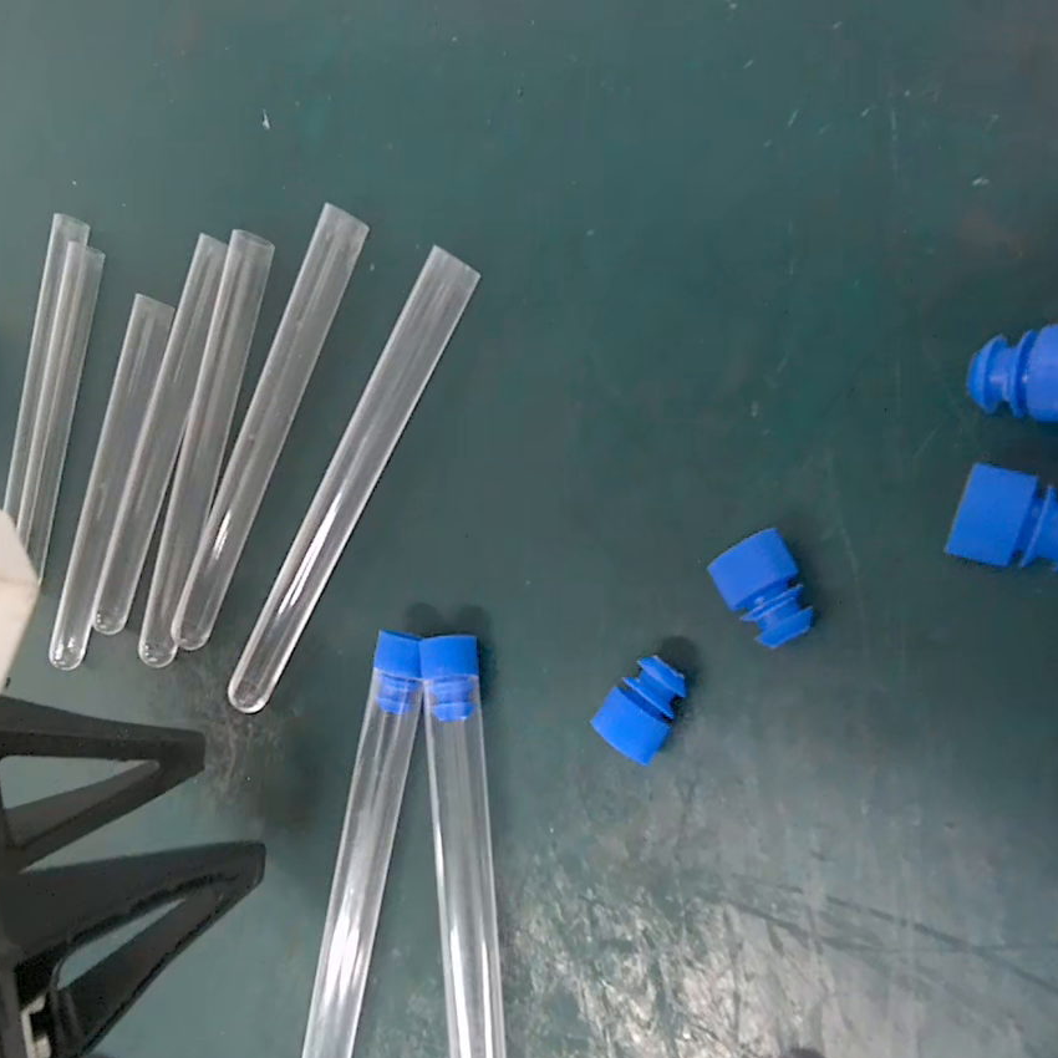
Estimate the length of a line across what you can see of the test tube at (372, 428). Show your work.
Real size: about 15.6 cm
Endpoints: (235, 706), (457, 259)
Apparent size = sqrt((457 - 235)^2 + (706 - 259)^2) = 499 px
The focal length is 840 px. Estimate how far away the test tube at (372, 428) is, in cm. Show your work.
Depth = focal length * real size / apparent size = 840 * 15.6 / 499 = 26.3 cm
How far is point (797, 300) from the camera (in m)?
0.187
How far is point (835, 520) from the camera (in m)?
0.179
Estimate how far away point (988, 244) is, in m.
0.165
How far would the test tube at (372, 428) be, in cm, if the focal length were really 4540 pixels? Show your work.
Depth = focal length * real size / apparent size = 4540 * 15.6 / 499 = 141.9 cm
